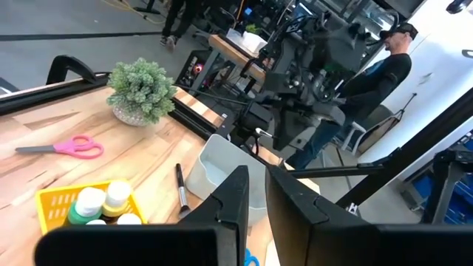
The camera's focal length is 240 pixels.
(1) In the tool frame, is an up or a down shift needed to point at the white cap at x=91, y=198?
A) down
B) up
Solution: A
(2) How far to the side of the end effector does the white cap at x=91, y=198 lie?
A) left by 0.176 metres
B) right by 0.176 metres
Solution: A
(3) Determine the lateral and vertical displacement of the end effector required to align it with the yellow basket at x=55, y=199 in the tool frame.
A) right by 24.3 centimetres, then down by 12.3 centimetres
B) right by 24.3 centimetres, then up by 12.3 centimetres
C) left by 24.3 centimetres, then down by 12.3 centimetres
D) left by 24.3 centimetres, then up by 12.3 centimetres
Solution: C
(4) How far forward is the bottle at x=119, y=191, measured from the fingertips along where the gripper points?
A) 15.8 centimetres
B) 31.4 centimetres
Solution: A
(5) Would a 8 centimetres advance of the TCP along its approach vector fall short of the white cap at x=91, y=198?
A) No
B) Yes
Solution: B
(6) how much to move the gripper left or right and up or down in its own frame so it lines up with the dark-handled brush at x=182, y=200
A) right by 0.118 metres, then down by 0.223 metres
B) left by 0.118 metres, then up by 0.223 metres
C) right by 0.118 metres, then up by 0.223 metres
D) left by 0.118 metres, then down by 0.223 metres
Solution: D
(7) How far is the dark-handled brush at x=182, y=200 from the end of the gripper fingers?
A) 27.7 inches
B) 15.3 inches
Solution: B
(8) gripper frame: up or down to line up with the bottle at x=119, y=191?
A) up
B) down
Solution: B
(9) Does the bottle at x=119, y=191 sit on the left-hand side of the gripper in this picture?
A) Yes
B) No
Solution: A
